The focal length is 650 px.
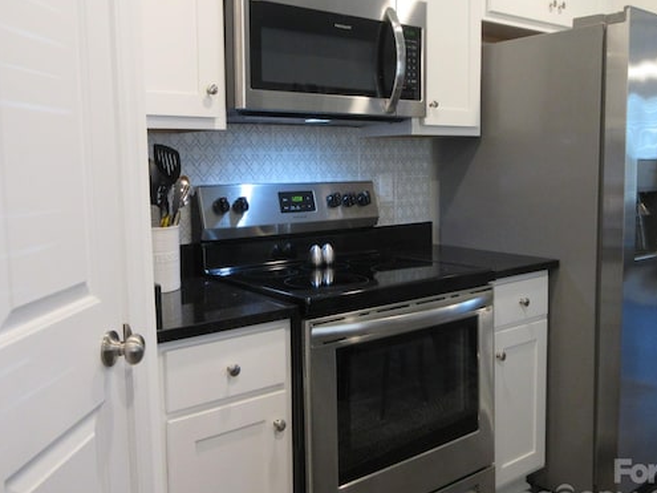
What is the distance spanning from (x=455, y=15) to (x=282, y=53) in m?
0.80

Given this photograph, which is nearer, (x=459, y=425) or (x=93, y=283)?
(x=93, y=283)

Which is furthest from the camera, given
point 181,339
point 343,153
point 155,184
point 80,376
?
point 343,153

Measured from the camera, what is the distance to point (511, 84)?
2.44 meters

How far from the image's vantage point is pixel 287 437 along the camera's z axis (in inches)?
68.3

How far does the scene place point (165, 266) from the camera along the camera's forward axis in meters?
1.87

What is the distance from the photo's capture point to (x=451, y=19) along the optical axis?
92.4 inches

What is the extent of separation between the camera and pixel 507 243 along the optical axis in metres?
2.54

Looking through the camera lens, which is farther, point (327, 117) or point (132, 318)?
point (327, 117)

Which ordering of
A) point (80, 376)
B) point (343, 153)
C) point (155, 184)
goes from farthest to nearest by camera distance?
point (343, 153) → point (155, 184) → point (80, 376)

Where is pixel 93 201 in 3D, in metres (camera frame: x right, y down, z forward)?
(-0.39, -0.08, 1.09)

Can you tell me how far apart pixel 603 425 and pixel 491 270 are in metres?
0.70

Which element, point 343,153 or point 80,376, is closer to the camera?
point 80,376

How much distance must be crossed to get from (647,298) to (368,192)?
1075 millimetres

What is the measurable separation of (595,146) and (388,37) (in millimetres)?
790

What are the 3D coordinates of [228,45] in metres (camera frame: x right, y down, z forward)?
(-0.28, -0.57, 1.83)

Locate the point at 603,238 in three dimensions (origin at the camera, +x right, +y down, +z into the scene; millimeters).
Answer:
(931, -28, 2205)

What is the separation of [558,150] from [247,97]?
115cm

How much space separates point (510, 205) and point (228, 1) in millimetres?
1316

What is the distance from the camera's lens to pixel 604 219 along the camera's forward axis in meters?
2.19

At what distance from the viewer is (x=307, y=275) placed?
2.08 m

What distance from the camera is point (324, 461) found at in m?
1.76

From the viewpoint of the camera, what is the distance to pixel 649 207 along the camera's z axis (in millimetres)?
2386
